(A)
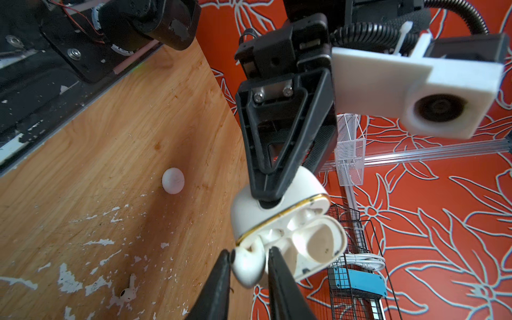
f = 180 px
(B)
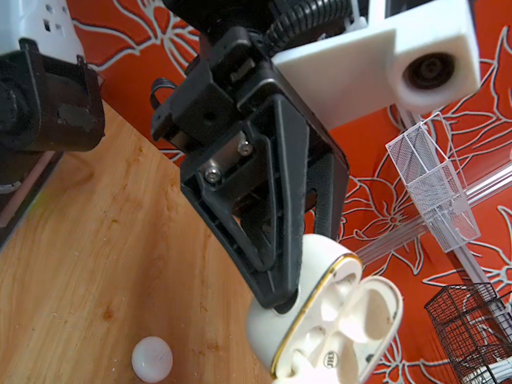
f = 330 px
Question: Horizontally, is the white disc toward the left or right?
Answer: left

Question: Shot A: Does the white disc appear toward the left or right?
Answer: left

